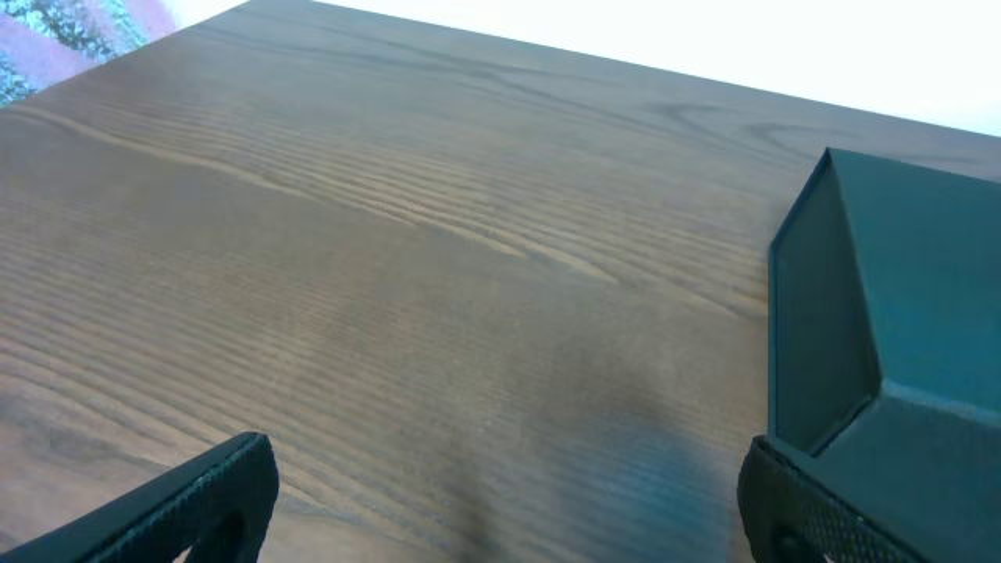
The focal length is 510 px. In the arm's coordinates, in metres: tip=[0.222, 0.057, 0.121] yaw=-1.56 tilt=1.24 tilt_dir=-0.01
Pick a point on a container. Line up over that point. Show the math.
Container: at (906, 313)
Spot straight below the gripper: below the picture
Error right in the picture ≈ 0.158 m
Error up in the picture ≈ 0.084 m
Picture right, in the arm's axes = (cos(yaw), sin(yaw)) = (cos(-1.56), sin(-1.56)) = (0.011, -1.000)
Picture up, in the arm's axes = (-sin(yaw), cos(yaw)) = (1.000, 0.011)
Move = error right * picture right + error up * picture up = 0.158 * (0.011, -1.000) + 0.084 * (1.000, 0.011) = (0.086, -0.157) m
Target = tip + move = (0.222, 0.057) + (0.086, -0.157) = (0.308, -0.100) m
Length of the move = sqrt(0.086^2 + (-0.157)^2) = 0.179 m
Lined up before moving (within 0.02 m)? 0.179 >= 0.02, so no
